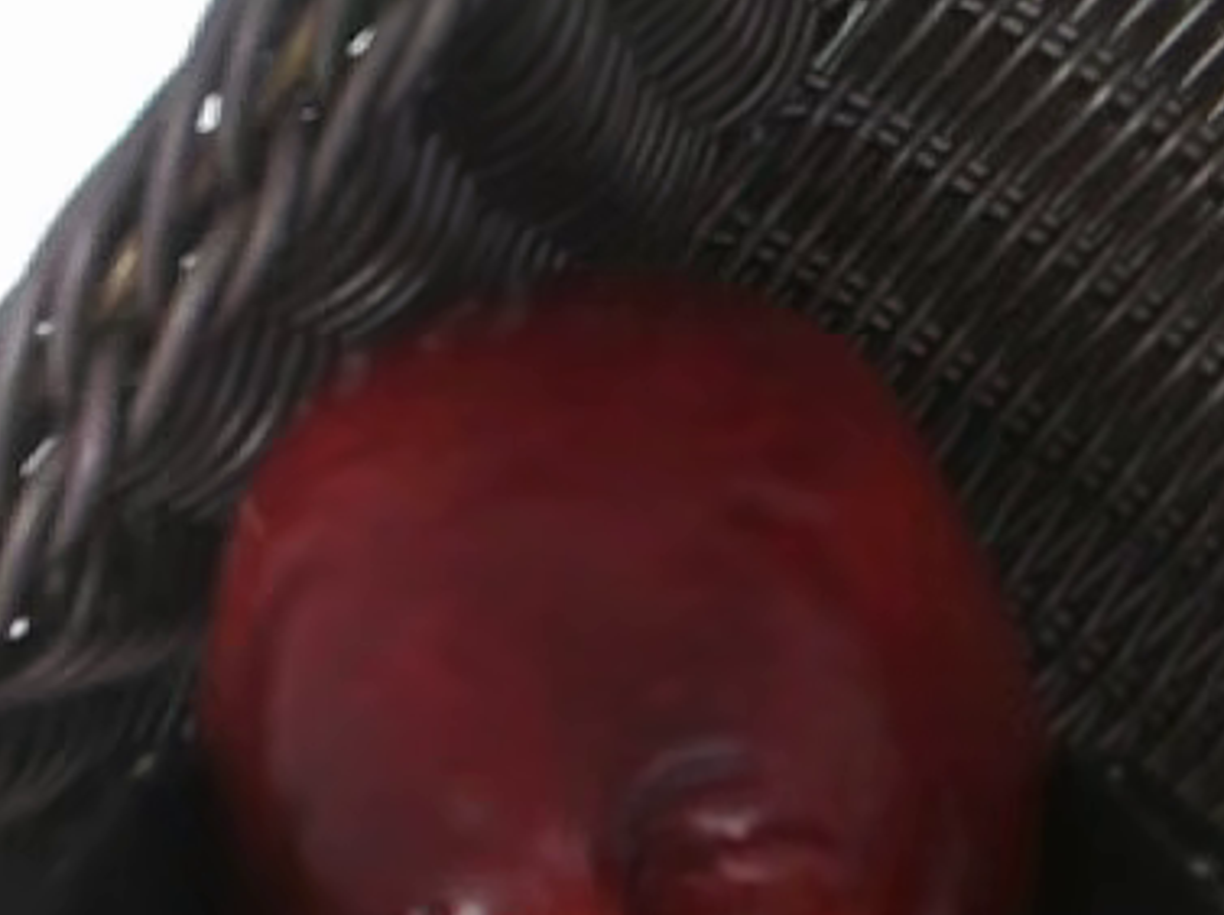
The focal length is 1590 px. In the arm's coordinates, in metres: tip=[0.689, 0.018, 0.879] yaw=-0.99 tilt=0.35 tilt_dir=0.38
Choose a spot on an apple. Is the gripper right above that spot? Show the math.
Apple: at (618, 718)
Going straight down, the gripper lands at: (614, 857)
Error right in the image ≈ -0.002 m
Error up in the image ≈ 0.016 m
Image right, in the arm's axes = (cos(yaw), sin(yaw)) = (cos(-0.99), sin(-0.99)) = (0.549, -0.836)
Image up, in the arm's axes = (-sin(yaw), cos(yaw)) = (0.836, 0.549)
Move = error right · image right + error up · image up = -0.002 · (0.549, -0.836) + 0.016 · (0.836, 0.549) = (0.012, 0.010) m
Goal = tip + move = (0.689, 0.018) + (0.012, 0.010) = (0.701, 0.028) m
Length of the move = √(0.012² + 0.010²) = 0.016 m
Lined up (within 0.02 m)? 0.016 < 0.02, so yes
